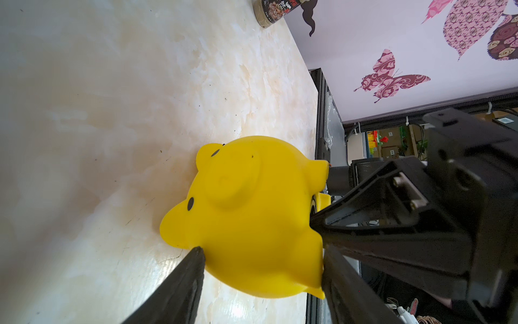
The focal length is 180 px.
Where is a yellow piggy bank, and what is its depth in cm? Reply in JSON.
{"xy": [246, 196], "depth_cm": 10.3}
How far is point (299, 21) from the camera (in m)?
0.45
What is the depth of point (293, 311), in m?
0.27
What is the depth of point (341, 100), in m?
0.64
